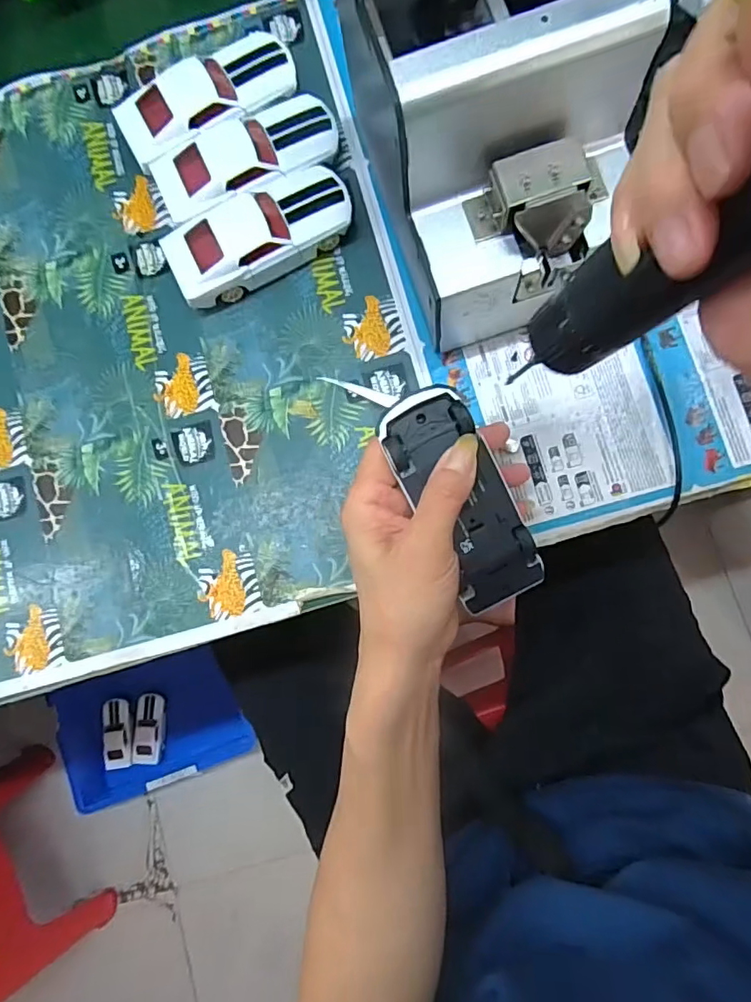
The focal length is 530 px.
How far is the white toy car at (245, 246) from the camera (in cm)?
36.4
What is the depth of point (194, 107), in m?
0.359
